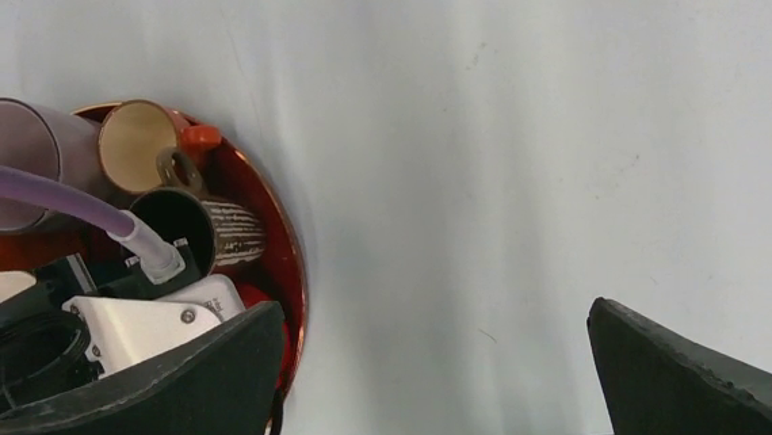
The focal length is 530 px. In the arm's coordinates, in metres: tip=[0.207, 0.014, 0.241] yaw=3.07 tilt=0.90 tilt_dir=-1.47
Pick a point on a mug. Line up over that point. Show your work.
Mug: pixel (140, 128)
Going straight down, the gripper lands at: (507, 272)
Gap right in the image ≈ -0.248 m
Gap up in the image ≈ 0.103 m
Image right, in the arm's axes = (cos(yaw), sin(yaw)) = (cos(3.07), sin(3.07)) = (-0.997, 0.072)
Image up, in the arm's axes = (-sin(yaw), cos(yaw)) = (-0.072, -0.997)
Move = gap right × image right + gap up × image up = -0.248 × (-0.997, 0.072) + 0.103 × (-0.072, -0.997) = (0.240, -0.121) m
Target = tip + move = (0.207, 0.014) + (0.240, -0.121) = (0.447, -0.107) m
Length of the move = √(0.240² + (-0.121)²) = 0.269 m
Lined up already (within 0.02 m)? 0.269 ≥ 0.02, so no
